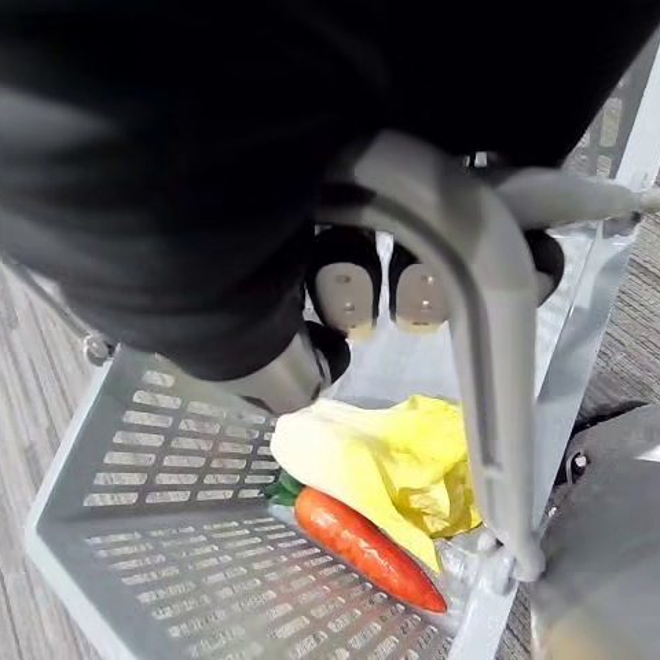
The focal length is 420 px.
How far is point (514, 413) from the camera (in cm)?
8.0
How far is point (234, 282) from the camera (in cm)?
6.8
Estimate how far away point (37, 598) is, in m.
0.723
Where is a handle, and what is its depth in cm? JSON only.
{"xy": [444, 213], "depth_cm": 6.2}
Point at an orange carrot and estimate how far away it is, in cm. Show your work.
Pixel: (329, 521)
Opposite edges: (297, 497), (446, 607)
Size in pixels = √((446 − 297)² + (607 − 497)²) = 185 px
Real size ≈ 14.6 cm
Distance = focal length × real size / size in pixels = 420 × 14.6 / 185 = 33.1 cm
